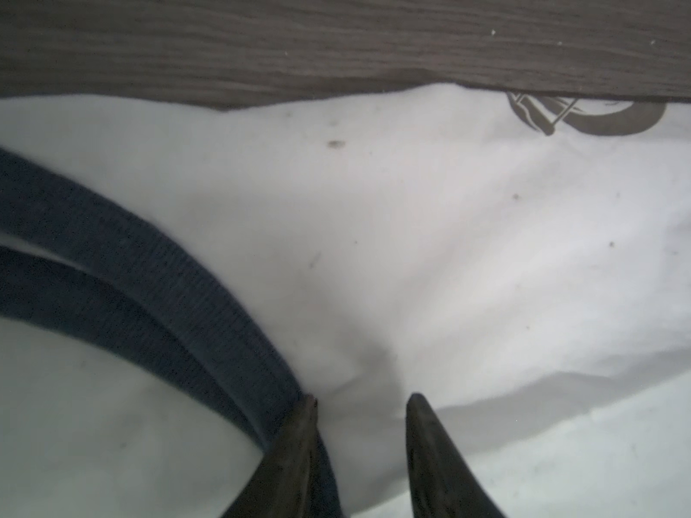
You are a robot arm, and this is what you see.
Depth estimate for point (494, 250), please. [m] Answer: The camera is 0.103 m from point (494, 250).
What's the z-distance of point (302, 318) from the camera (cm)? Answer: It's 9.6 cm away.
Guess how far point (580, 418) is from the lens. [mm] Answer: Maybe 111 mm.
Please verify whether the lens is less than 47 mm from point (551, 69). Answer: no
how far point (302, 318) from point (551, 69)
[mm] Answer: They're about 136 mm apart.
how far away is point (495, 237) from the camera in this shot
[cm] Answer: Roughly 10.3 cm.
